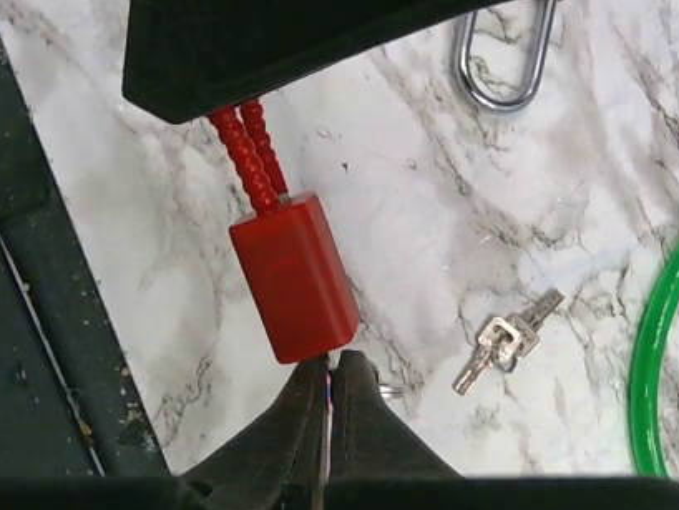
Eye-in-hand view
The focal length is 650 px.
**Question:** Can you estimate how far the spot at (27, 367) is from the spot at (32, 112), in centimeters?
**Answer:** 10

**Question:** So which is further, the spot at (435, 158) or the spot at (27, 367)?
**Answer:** spot at (435, 158)

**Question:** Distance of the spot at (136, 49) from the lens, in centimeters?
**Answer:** 11

